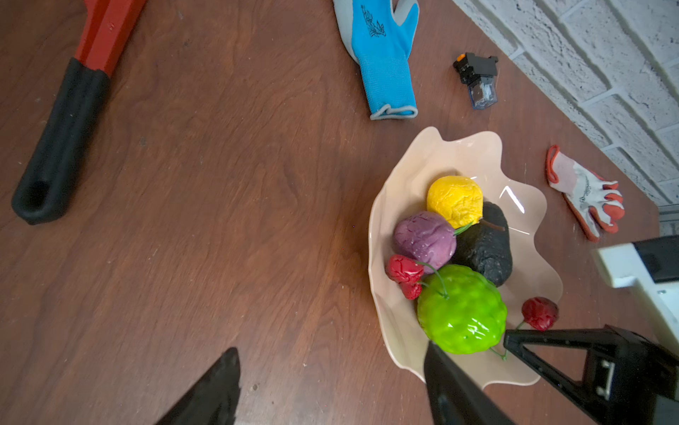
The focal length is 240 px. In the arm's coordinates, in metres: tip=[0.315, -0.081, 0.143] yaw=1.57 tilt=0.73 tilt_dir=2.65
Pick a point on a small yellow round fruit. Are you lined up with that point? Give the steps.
Small yellow round fruit: pixel (453, 197)
Where the gripper would land, going straight down: (274, 303)
Error right in the picture ~ 0.168 m
Error up in the picture ~ 0.094 m
Picture right, in the arm's axes = (cos(yaw), sin(yaw)) = (cos(1.57), sin(1.57)) = (0.001, 1.000)
Picture up, in the arm's axes = (-sin(yaw), cos(yaw)) = (-1.000, 0.001)
Move = error right * picture right + error up * picture up = 0.168 * (0.001, 1.000) + 0.094 * (-1.000, 0.001) = (-0.094, 0.168) m
New position = tip + move = (0.315, -0.081) + (-0.094, 0.168) = (0.221, 0.087) m
Length of the move = sqrt((-0.094)**2 + 0.168**2) = 0.193 m
Lined up (within 0.02 m)? 0.193 >= 0.02, so no
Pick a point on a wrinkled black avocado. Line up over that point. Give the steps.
Wrinkled black avocado: pixel (482, 251)
Where the gripper would land, going straight down: (274, 303)
Error right in the picture ~ 0.206 m
Error up in the picture ~ 0.043 m
Picture right, in the arm's axes = (cos(yaw), sin(yaw)) = (cos(1.57), sin(1.57)) = (0.001, 1.000)
Picture up, in the arm's axes = (-sin(yaw), cos(yaw)) = (-1.000, 0.001)
Move = error right * picture right + error up * picture up = 0.206 * (0.001, 1.000) + 0.043 * (-1.000, 0.001) = (-0.043, 0.206) m
New position = tip + move = (0.315, -0.081) + (-0.043, 0.206) = (0.272, 0.125) m
Length of the move = sqrt((-0.043)**2 + 0.206**2) = 0.210 m
Lined up to begin with (within 0.02 m)? 0.210 >= 0.02, so no
